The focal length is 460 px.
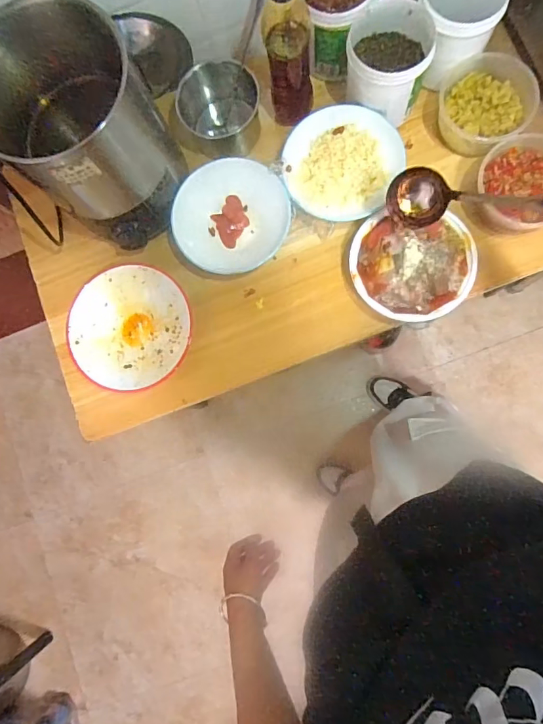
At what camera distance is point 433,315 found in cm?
62.9

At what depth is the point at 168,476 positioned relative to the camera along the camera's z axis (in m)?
1.420

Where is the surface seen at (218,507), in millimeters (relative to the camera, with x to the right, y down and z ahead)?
(-166, 450, 1420)

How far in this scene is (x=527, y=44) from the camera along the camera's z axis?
0.654 m

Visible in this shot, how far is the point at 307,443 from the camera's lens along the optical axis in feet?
4.676

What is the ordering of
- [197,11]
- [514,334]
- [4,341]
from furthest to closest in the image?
[4,341] > [514,334] > [197,11]

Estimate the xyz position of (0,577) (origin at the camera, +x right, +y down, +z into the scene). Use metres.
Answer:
(-0.828, 0.659, 1.402)

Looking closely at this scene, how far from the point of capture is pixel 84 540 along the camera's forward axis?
1.416m

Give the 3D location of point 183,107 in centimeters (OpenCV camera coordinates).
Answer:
(-12.8, -37.3, 67.2)

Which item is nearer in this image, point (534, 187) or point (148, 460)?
point (534, 187)

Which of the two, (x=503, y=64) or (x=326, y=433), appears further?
(x=326, y=433)

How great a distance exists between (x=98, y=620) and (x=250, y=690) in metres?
1.185

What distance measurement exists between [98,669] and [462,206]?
1622 mm

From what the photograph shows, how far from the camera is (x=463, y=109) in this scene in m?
0.657

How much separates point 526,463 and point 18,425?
1.604 m

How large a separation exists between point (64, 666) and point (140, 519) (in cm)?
51.1

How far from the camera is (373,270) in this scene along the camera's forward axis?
0.646m

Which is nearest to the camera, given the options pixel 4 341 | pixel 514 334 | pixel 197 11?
pixel 197 11

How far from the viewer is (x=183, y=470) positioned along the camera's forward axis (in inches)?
55.90

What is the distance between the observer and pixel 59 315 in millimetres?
743

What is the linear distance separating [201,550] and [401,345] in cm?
87.6

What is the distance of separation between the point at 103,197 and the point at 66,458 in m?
1.035
